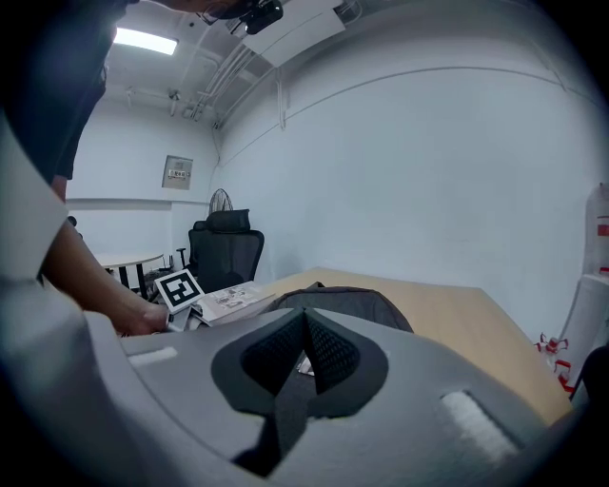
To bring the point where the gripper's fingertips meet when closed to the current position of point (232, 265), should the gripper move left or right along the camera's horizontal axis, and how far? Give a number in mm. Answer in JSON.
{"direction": "left", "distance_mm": 458}

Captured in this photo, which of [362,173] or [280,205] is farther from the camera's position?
[280,205]

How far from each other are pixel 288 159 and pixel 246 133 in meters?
0.987

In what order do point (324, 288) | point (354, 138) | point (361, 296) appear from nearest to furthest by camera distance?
point (361, 296) < point (324, 288) < point (354, 138)

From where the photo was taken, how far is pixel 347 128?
2.657 ft

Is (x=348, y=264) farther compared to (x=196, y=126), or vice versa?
(x=196, y=126)

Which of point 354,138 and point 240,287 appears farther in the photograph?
point 354,138

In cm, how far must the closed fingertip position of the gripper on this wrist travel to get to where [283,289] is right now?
53.4

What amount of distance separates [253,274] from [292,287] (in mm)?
331

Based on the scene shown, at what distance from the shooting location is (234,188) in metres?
1.744

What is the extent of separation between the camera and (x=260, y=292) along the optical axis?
1.624ft

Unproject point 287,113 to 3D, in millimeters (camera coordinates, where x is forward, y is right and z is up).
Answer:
(1118, -162, 1186)

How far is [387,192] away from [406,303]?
1.895 ft

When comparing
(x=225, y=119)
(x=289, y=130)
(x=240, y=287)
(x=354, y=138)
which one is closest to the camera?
(x=240, y=287)

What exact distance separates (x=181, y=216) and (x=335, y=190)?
2.339m

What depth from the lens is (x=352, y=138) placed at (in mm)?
800

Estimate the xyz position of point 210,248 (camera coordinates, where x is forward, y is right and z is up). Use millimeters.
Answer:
(891, -652, -78)

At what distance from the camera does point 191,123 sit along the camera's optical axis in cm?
164.8

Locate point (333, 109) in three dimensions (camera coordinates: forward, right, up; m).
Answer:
(0.846, 0.212, 0.946)

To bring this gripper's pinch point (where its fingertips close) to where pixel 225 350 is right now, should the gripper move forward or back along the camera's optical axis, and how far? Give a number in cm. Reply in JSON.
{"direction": "back", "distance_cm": 5.6}

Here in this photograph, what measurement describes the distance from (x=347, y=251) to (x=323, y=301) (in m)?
0.599

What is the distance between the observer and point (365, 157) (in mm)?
770

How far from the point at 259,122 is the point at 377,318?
201.6 cm

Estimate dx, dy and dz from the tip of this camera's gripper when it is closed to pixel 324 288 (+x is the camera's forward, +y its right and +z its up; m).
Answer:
(0.283, 0.061, -0.092)

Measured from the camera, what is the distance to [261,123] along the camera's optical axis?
1356 millimetres

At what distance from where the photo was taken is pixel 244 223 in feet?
2.834

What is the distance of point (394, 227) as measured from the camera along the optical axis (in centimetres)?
72.0
